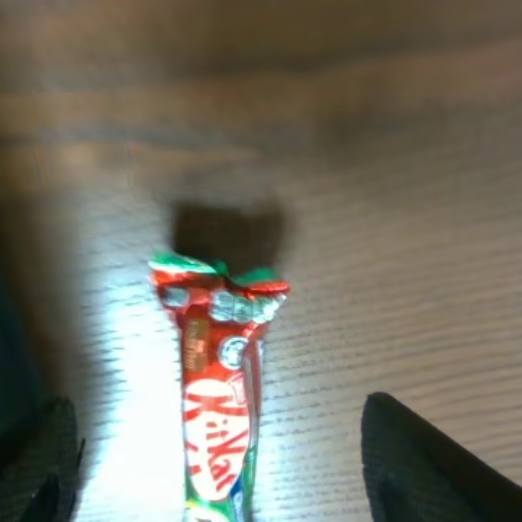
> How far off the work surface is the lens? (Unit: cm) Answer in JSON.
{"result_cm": 14.4}
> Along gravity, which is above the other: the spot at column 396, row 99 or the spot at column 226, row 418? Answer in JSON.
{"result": "spot at column 226, row 418"}
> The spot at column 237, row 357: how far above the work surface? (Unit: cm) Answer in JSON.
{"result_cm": 2.6}
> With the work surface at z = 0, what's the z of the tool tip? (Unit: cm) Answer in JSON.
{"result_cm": 6.3}
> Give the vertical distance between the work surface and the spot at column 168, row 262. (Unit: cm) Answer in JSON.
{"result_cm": 1.6}
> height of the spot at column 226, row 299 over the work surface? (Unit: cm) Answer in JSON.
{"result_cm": 2.1}
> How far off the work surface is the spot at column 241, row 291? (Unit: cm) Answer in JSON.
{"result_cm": 2.0}
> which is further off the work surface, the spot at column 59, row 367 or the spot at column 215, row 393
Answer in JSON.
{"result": "spot at column 215, row 393"}
